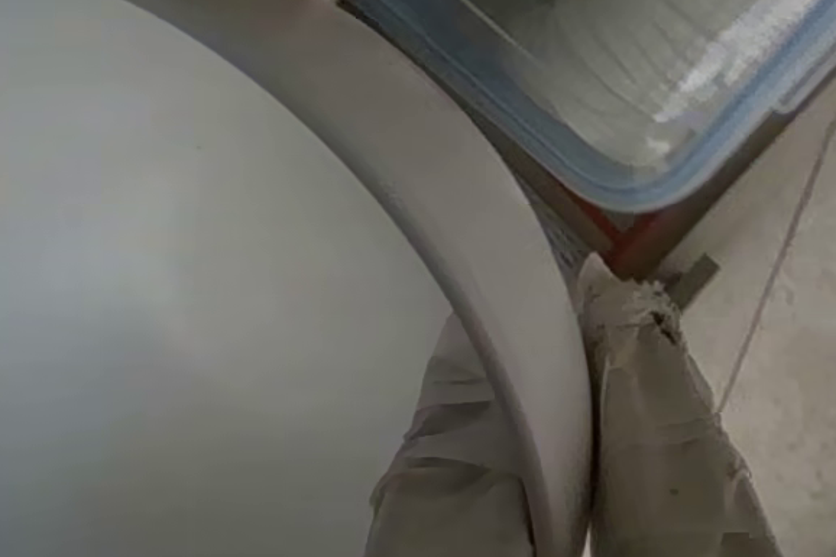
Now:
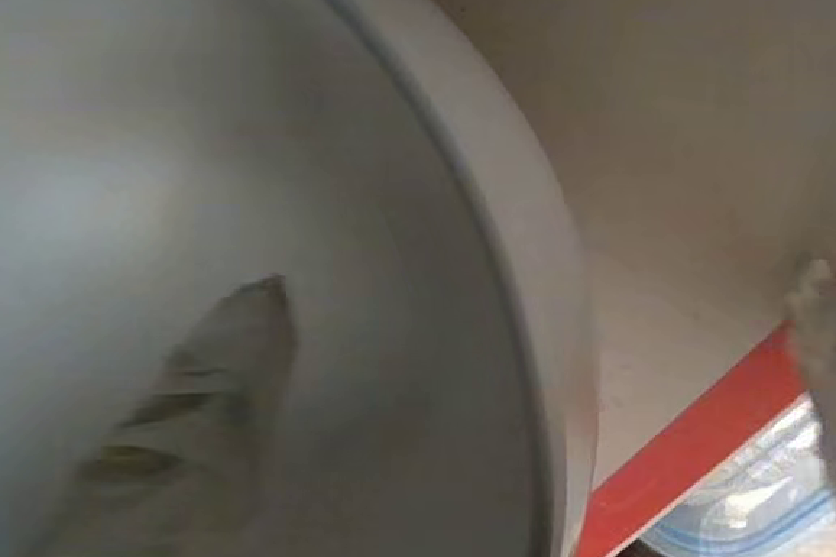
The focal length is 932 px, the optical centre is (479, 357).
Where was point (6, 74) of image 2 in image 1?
out of view
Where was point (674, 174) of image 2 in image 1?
out of view
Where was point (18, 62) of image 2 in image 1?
out of view
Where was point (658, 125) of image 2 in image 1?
out of view
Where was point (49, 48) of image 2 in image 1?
out of view
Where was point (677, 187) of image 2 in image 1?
out of view
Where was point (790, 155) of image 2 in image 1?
out of view
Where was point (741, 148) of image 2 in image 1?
out of view
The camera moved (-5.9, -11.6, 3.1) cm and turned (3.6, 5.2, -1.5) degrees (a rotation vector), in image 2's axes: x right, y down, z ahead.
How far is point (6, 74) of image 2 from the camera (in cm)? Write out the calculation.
In image 1: out of view, so can't triangulate
Depth by eye ≈ 11.3 cm
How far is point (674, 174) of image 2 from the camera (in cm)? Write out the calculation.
In image 1: out of view, so can't triangulate
Depth by eye ≈ 12.1 cm
